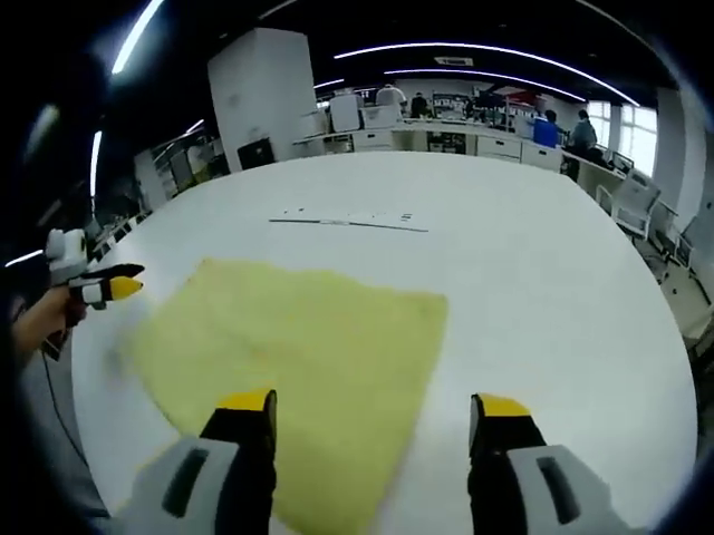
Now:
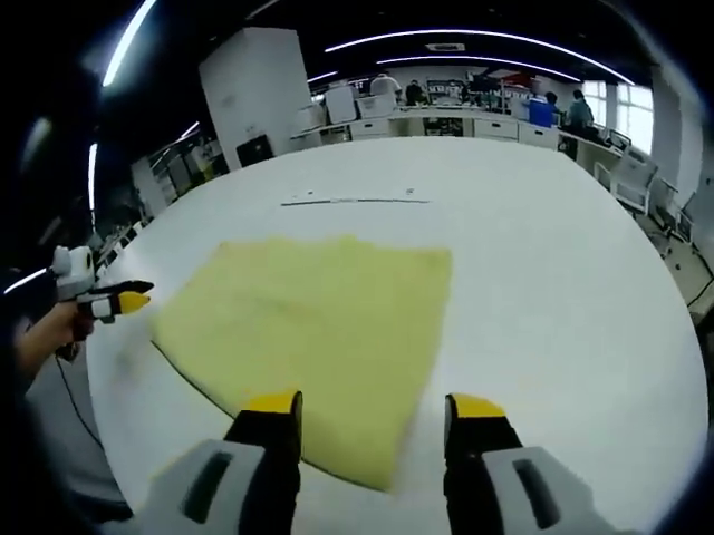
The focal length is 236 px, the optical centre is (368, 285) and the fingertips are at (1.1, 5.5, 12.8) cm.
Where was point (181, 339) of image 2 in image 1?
[157, 362]
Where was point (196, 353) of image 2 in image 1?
[170, 383]
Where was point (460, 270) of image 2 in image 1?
[455, 310]
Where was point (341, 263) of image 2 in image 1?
[324, 302]
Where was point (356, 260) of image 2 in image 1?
[340, 300]
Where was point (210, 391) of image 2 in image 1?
[181, 426]
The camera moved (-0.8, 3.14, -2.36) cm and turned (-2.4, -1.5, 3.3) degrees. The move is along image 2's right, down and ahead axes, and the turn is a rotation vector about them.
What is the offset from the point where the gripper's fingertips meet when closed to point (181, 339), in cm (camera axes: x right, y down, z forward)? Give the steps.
Match in image 1: (157, 362)
Lens distortion: too large to triangulate
Depth by eye ~ 21.3 cm
Right of the camera ~ -22.5 cm
Down from the camera ~ 6.5 cm
From the fingertips = (right, down, depth) - fingertips = (-22.5, 6.5, 21.3) - (1.1, 5.5, 12.8) = (-23.6, 1.0, 8.5) cm
Is that point where the fingertips would close? no
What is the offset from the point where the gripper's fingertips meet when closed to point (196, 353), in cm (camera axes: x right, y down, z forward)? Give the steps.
Match in image 1: (170, 383)
Lens distortion: too large to triangulate
Depth by eye ~ 19.4 cm
Right of the camera ~ -18.1 cm
Down from the camera ~ 7.2 cm
From the fingertips = (right, down, depth) - fingertips = (-18.1, 7.2, 19.4) - (1.1, 5.5, 12.8) = (-19.2, 1.7, 6.6) cm
Is that point where the fingertips would close? no
